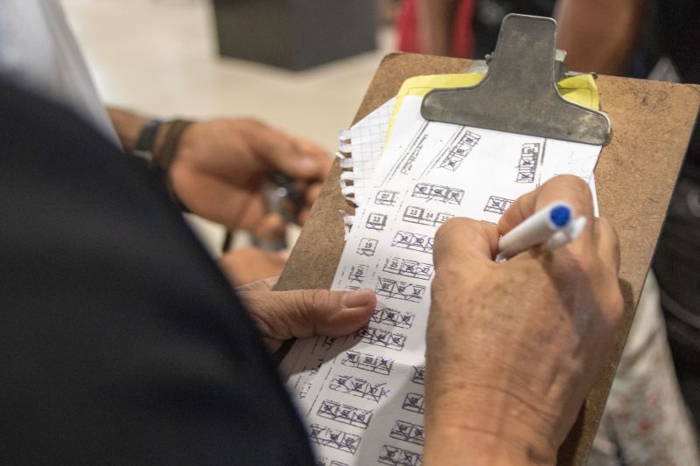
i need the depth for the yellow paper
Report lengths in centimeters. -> 101 cm
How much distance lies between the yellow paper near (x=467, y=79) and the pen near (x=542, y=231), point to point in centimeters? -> 26 cm
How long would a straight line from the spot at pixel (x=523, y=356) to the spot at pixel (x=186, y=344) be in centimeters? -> 28 cm
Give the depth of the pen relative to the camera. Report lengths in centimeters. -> 80 cm
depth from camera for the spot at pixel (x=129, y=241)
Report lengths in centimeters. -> 64 cm
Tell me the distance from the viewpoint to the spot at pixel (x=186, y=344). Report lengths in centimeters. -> 65 cm
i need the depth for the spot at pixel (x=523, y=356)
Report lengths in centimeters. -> 81 cm
